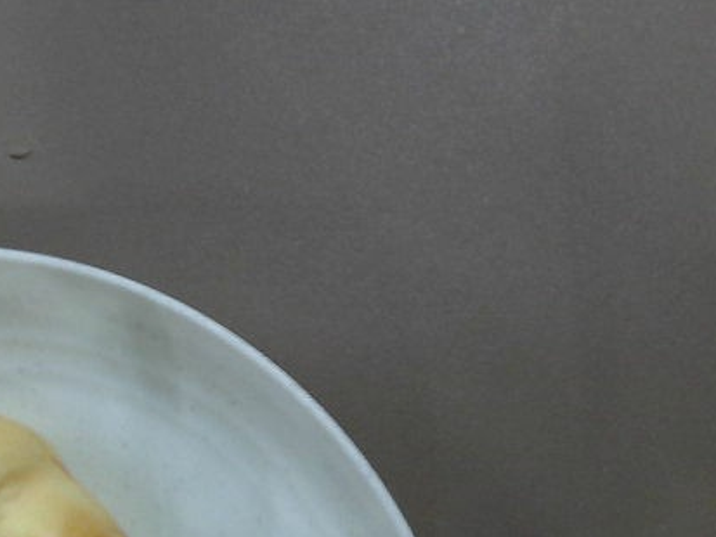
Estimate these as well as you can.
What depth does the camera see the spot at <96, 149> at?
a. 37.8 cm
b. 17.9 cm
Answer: b
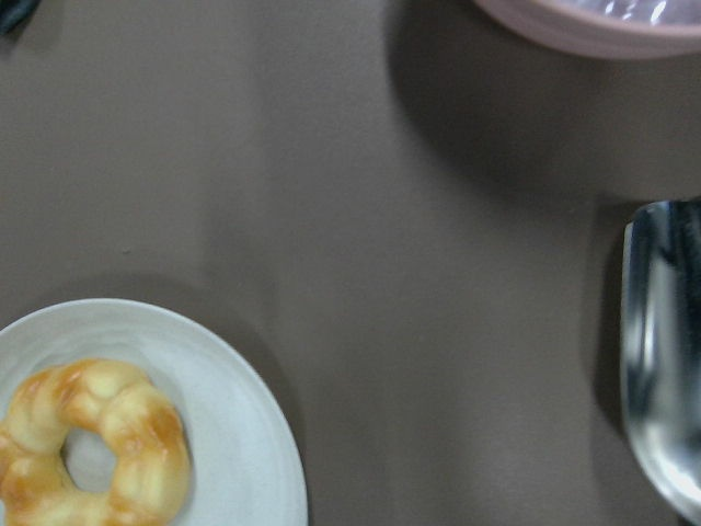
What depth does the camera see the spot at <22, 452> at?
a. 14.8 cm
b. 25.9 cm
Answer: b
